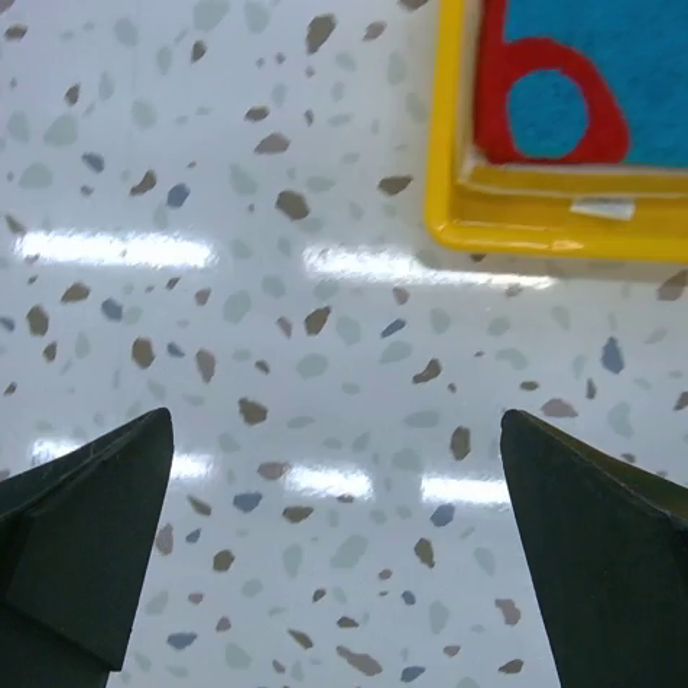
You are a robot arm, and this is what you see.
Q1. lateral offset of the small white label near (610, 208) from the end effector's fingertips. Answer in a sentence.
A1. Centering the tool tip on the small white label near (610, 208) calls for a sideways translation of 15.1 cm right.

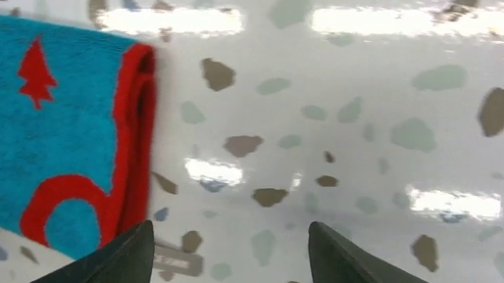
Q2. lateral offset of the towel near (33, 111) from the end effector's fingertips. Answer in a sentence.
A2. Centering the tool tip on the towel near (33, 111) calls for a sideways translation of 11.7 cm left.

